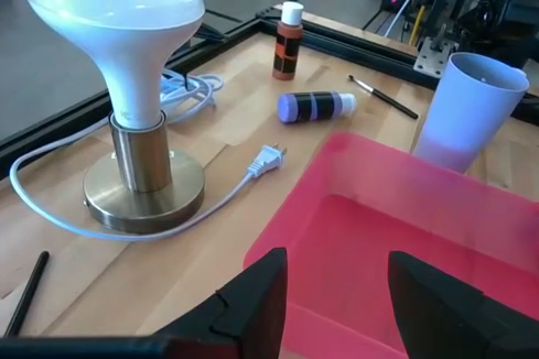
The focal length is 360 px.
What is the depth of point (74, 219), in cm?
28.5
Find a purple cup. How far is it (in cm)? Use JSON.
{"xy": [469, 110], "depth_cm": 33.5}
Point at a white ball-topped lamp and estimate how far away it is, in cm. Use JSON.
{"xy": [132, 110], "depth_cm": 24.7}
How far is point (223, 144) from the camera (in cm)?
38.9
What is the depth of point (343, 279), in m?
0.291
